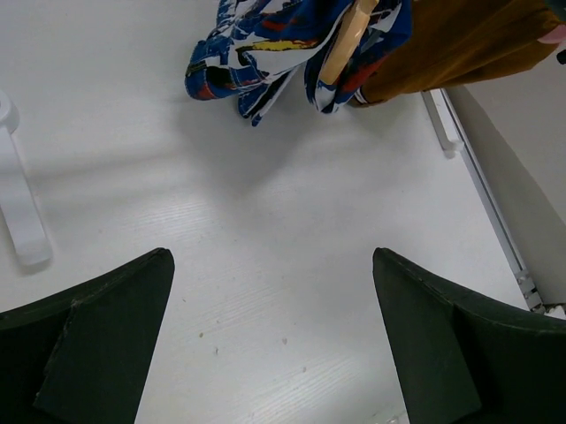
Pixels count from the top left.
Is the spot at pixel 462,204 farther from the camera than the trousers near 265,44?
yes

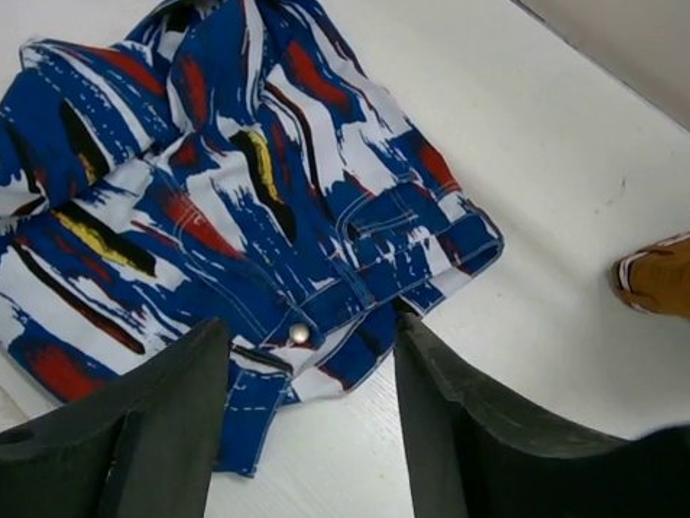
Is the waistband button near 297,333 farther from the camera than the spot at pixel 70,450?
yes

